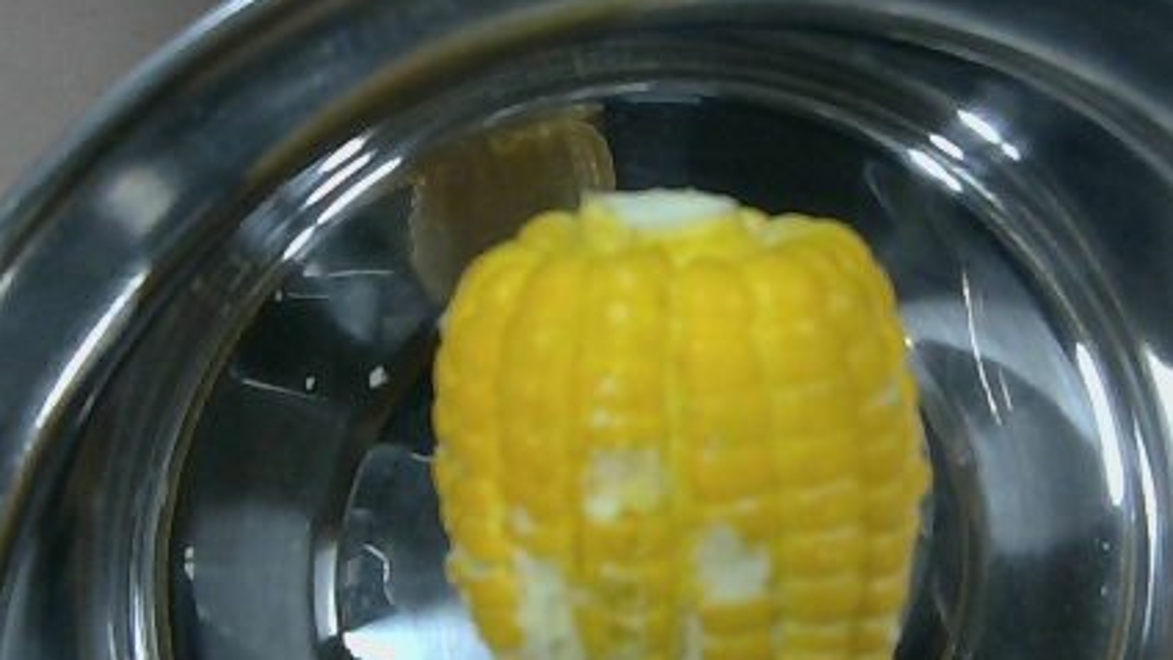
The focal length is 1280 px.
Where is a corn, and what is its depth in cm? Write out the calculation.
Pixel: (677, 465)
Edge pixels: (451, 563), (906, 563)
Apparent size = 906 - 451 = 455 px
Actual size: about 4.7 cm
Distance = focal length * actual size / apparent size = 1280 * 4.7 / 455 = 13.2 cm
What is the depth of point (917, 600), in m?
0.256
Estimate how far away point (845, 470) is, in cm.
12.5
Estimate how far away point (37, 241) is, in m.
0.146
